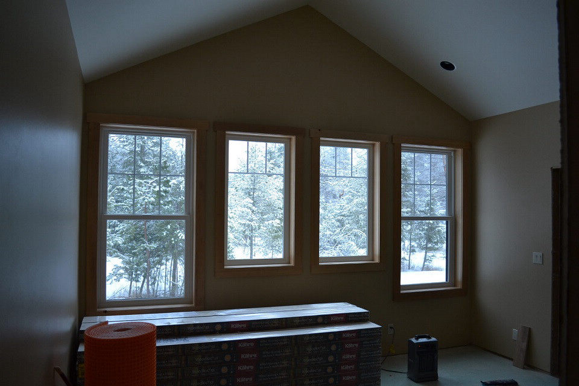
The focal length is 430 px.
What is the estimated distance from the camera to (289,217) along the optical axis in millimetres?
4551

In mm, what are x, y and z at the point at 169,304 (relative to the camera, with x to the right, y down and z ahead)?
(-1140, 1065, 4078)

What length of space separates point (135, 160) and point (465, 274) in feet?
13.4

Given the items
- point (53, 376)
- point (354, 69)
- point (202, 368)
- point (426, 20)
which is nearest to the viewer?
point (53, 376)

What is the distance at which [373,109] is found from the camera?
4.91m

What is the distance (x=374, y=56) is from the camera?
16.3 ft

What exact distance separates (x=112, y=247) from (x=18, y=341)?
9.23 feet

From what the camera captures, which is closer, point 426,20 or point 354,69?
point 426,20

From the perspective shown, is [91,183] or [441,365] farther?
[441,365]

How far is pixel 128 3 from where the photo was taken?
2727 millimetres

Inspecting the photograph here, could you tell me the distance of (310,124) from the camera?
4.60 meters

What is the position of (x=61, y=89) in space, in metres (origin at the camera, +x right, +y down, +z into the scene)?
(-1.18, -0.53, 2.21)

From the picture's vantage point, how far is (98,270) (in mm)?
3861

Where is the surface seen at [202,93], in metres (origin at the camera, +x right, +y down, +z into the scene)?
(-0.85, -0.97, 4.19)

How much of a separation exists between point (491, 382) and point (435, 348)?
0.56 m

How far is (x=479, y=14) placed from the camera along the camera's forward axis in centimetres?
378

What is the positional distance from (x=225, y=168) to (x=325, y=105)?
4.33 feet

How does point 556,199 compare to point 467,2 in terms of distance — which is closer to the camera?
point 467,2

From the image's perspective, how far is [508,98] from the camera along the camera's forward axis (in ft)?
15.4

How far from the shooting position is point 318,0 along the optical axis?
14.8 feet

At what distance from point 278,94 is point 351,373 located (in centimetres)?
279

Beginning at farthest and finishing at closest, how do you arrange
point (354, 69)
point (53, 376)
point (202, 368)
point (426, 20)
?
point (354, 69)
point (426, 20)
point (202, 368)
point (53, 376)

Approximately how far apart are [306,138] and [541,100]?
8.14 feet
